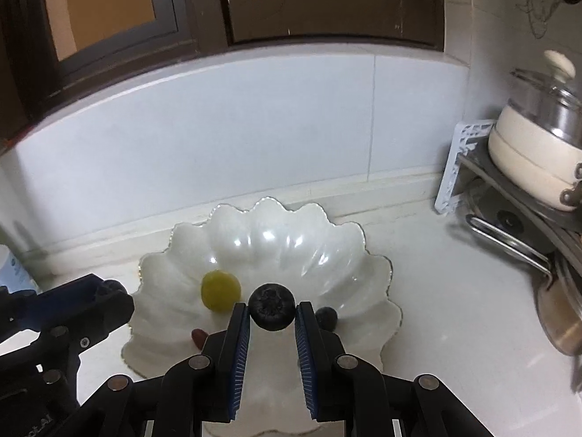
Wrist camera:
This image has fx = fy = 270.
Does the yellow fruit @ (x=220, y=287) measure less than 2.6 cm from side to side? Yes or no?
No.
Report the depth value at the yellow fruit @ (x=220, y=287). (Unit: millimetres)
~290 mm.
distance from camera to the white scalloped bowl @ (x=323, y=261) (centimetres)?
~32.9 cm.
